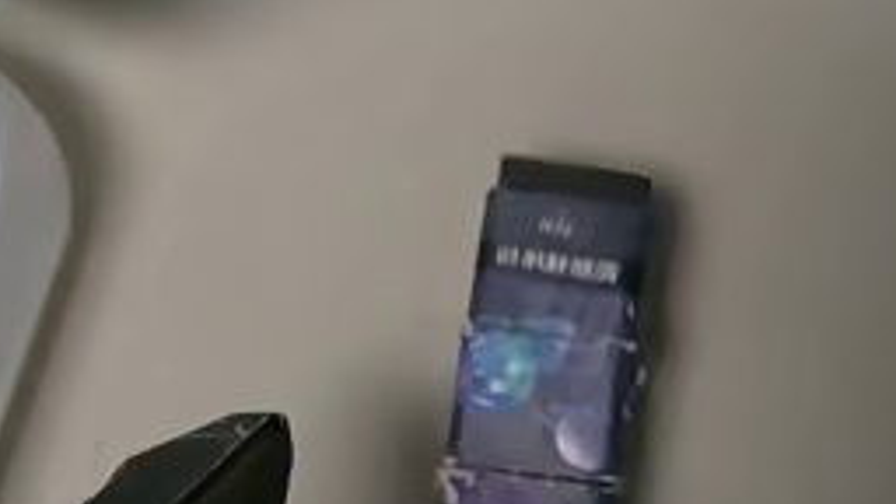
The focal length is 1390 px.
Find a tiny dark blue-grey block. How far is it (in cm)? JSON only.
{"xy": [547, 390], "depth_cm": 13.1}
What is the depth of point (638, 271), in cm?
13.3
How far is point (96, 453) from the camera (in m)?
0.14
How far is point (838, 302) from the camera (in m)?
0.14
